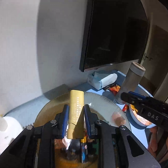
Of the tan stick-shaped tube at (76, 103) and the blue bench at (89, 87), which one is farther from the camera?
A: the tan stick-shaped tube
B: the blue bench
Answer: B
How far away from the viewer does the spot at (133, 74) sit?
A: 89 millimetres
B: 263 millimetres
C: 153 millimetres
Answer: B
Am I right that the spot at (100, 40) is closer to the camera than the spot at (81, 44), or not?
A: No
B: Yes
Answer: B
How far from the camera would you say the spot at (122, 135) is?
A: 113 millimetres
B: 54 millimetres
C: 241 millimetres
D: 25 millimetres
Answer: B
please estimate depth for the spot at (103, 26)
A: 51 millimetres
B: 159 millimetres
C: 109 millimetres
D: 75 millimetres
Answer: B
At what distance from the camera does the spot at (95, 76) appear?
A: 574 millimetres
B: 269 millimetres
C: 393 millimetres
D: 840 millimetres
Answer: C
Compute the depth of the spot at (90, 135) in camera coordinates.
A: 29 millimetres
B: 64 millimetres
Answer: B
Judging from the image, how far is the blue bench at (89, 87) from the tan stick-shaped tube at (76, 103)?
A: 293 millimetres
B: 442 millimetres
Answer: A
